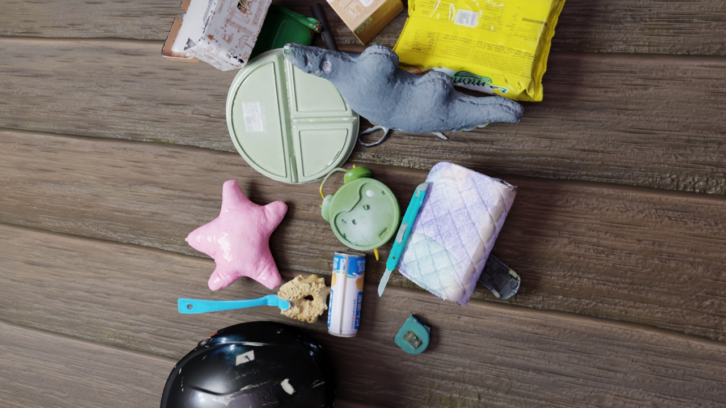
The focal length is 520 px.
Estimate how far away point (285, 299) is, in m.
0.843
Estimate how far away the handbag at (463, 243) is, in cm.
79.0
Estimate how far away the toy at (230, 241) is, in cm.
90.5
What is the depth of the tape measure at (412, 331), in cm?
84.2
